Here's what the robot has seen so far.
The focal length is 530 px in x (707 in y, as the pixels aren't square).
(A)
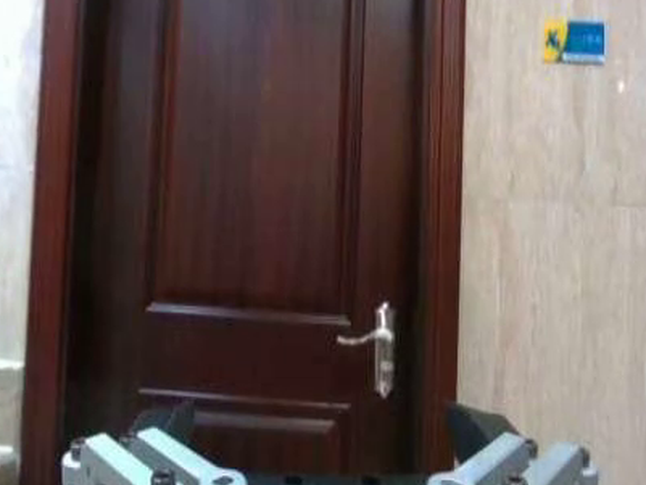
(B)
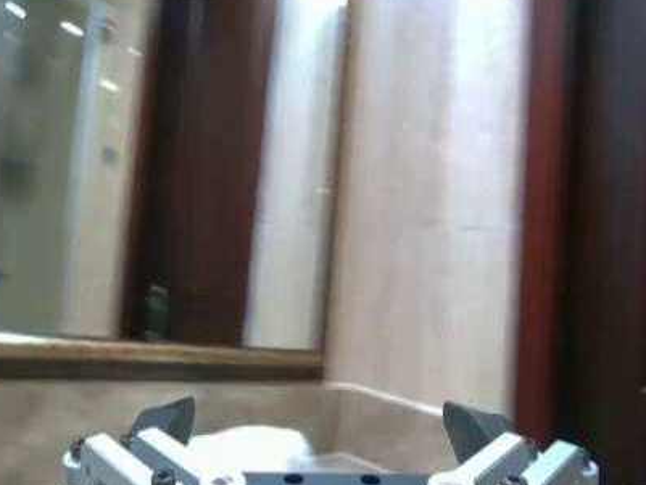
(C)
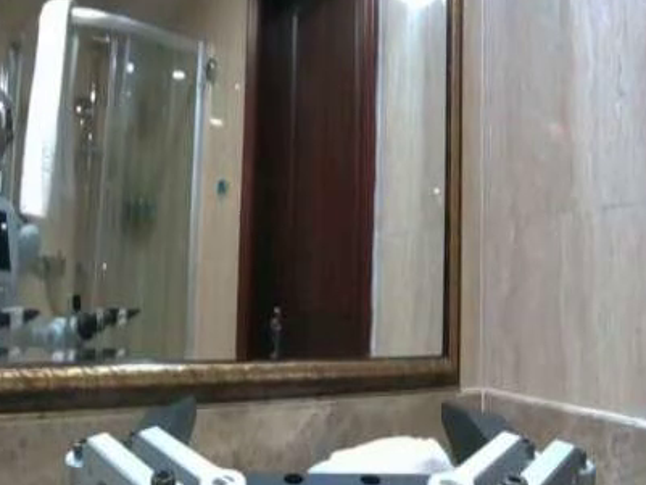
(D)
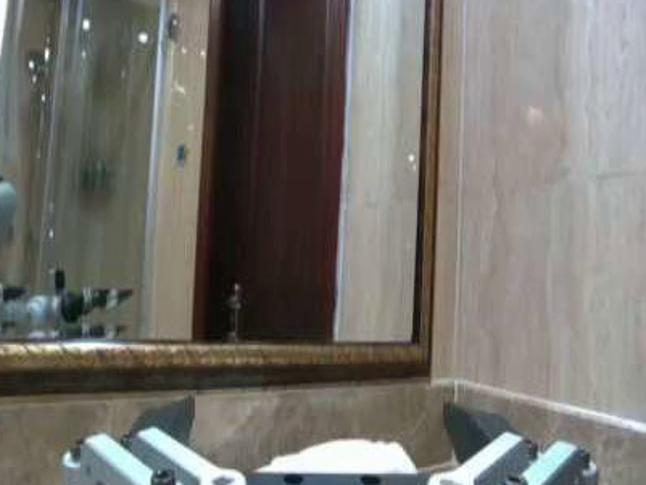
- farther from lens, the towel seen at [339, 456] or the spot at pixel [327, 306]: spot at pixel [327, 306]
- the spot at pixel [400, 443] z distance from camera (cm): 90
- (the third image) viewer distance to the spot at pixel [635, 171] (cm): 94
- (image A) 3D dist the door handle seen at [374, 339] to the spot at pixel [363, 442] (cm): 16
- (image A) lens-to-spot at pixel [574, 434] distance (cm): 98
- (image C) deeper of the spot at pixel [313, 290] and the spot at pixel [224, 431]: spot at pixel [313, 290]
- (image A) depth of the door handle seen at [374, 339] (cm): 108
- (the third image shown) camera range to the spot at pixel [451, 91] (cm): 112
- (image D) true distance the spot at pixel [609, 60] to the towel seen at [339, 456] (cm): 64
